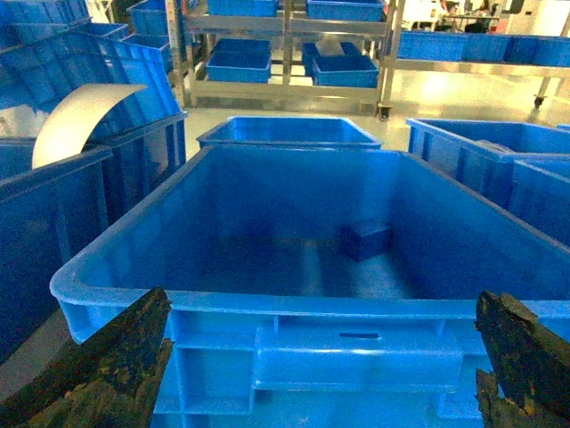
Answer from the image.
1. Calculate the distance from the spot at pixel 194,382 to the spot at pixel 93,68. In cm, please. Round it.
58 cm
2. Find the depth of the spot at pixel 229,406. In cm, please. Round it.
20 cm
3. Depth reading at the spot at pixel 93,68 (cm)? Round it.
58 cm
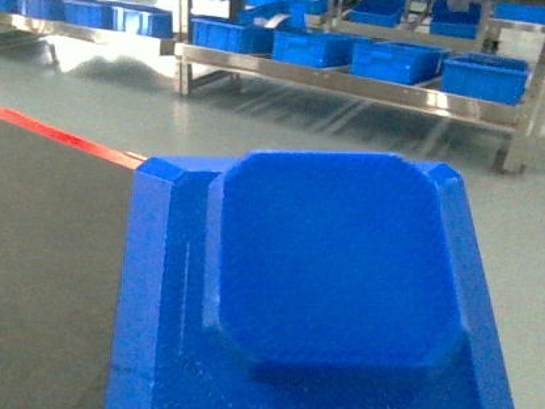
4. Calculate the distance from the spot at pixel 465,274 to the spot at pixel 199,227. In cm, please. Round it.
4 cm
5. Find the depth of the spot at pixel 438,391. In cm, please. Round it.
7 cm
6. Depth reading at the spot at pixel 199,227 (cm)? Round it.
7 cm
